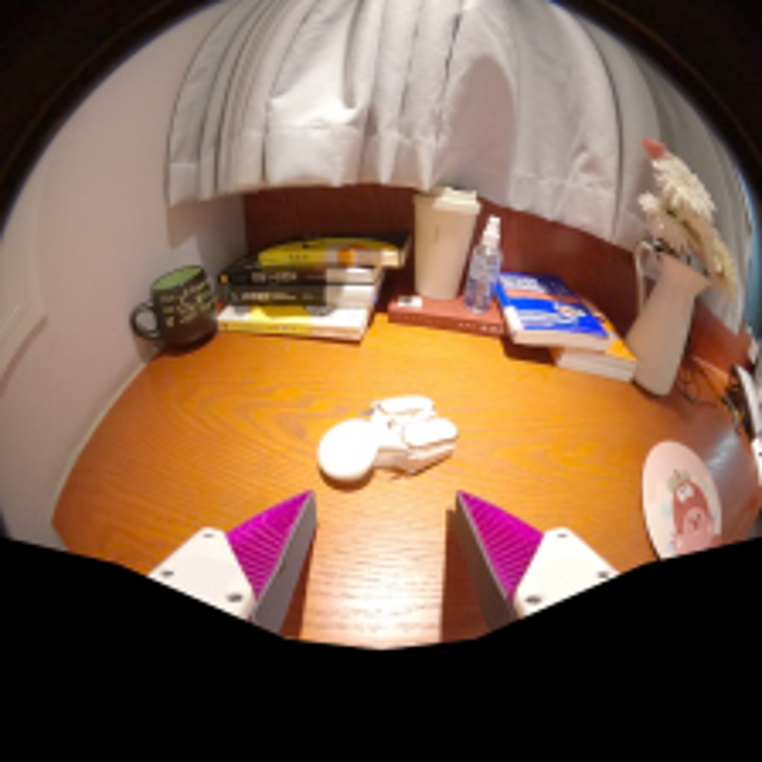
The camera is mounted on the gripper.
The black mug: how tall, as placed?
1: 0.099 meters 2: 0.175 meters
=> 1
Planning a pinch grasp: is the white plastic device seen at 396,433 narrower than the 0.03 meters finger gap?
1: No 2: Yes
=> 1
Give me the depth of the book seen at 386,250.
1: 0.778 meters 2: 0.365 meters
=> 2
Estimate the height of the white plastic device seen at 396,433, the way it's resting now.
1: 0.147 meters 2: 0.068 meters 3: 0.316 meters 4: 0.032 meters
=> 4
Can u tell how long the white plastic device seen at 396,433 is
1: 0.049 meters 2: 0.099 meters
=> 2
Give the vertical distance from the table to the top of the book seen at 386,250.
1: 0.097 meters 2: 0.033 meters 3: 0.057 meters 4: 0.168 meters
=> 1
